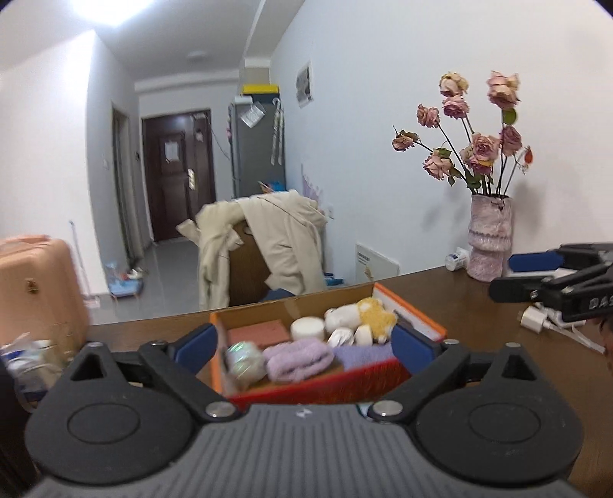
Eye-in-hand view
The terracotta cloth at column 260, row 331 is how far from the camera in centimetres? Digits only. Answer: 49.1
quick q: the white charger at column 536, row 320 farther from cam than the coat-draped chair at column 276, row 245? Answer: No.
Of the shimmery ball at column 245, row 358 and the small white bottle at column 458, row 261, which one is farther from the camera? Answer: small white bottle
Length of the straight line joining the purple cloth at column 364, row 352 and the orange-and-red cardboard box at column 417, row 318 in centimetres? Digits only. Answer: 11.2
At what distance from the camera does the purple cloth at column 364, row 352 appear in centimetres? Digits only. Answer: 40.9
